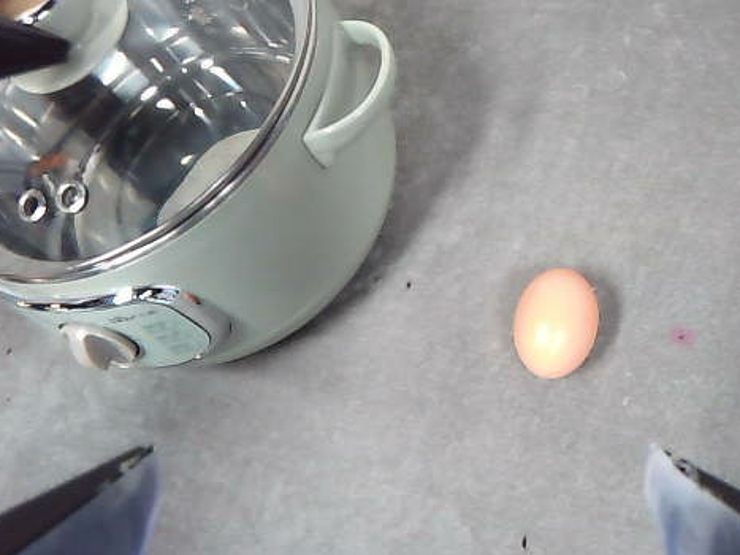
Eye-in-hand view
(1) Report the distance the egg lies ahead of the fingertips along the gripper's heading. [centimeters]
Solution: 21.9
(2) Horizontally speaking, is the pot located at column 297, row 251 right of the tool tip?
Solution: nope
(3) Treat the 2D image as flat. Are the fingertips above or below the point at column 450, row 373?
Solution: below
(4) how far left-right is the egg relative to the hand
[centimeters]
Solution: right 6.8
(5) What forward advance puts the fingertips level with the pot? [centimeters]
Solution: 24.6
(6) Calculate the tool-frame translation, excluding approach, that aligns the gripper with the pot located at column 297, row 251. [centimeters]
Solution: left 6.3; down 2.5
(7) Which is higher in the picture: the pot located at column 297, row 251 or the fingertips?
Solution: the pot located at column 297, row 251
